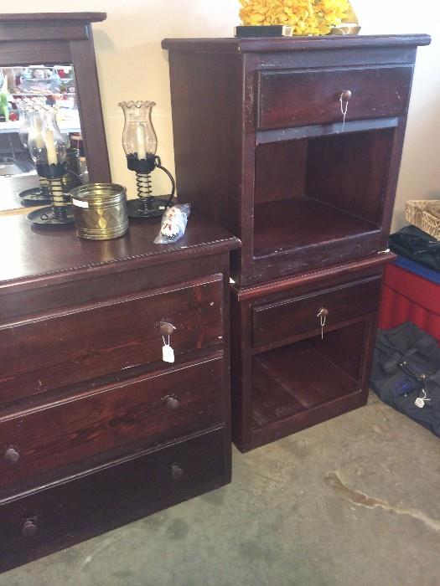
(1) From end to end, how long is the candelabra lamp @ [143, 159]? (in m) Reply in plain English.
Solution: Somewhere around 0.34 m.
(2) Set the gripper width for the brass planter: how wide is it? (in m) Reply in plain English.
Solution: 0.16 m wide.
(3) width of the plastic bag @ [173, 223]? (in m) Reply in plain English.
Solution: Probably around 0.07 m.
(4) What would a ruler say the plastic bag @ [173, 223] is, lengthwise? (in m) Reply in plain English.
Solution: I'd put the plastic bag @ [173, 223] at 0.13 m.
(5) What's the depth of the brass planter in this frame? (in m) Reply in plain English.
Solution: It's roughly 2.01 m from the lens.
